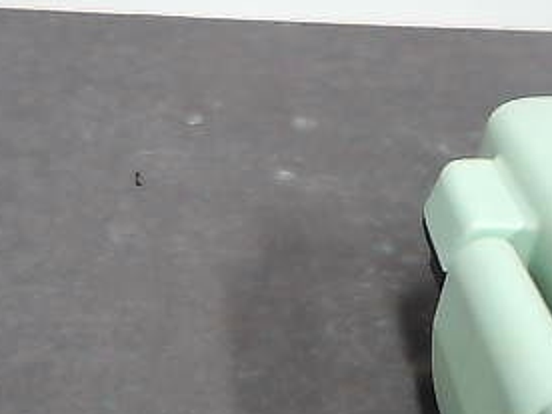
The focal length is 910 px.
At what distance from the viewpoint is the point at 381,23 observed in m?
0.72

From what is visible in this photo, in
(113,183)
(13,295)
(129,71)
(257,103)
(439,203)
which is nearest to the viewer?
(439,203)

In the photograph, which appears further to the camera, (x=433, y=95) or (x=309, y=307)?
(x=433, y=95)

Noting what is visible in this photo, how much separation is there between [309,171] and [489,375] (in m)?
0.26

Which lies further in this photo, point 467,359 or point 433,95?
point 433,95

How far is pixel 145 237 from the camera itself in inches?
16.16

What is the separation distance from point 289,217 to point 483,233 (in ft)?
0.55

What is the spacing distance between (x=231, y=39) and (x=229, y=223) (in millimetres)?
271

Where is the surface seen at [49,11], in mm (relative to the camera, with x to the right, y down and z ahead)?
(-171, -147, 701)

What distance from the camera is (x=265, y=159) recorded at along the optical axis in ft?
1.61

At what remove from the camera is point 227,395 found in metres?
0.32

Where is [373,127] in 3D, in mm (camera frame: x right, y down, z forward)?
(57, -46, 539)

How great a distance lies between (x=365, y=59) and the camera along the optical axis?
0.64 m

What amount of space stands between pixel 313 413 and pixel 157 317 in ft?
0.26

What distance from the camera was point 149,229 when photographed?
418mm

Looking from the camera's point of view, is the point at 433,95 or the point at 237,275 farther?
the point at 433,95

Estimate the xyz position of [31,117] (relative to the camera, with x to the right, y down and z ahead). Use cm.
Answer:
(-14.0, -5.1, 52.3)

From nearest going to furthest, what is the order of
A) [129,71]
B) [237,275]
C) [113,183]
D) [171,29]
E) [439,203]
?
[439,203] < [237,275] < [113,183] < [129,71] < [171,29]

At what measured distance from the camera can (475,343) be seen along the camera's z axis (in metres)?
0.25

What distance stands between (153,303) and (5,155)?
15.7 centimetres

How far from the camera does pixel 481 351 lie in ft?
0.80

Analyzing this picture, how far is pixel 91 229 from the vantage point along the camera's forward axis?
1.360ft

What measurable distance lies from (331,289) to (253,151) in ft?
0.45
